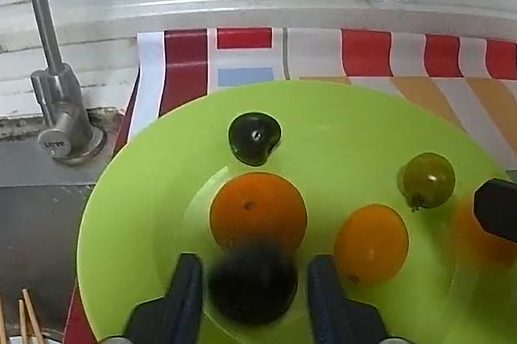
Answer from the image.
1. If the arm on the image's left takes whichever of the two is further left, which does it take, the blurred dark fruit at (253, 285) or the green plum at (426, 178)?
the blurred dark fruit
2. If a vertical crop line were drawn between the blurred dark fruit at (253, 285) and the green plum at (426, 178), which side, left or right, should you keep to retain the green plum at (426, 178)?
right
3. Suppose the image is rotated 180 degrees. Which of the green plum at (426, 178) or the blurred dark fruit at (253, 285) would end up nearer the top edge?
the blurred dark fruit
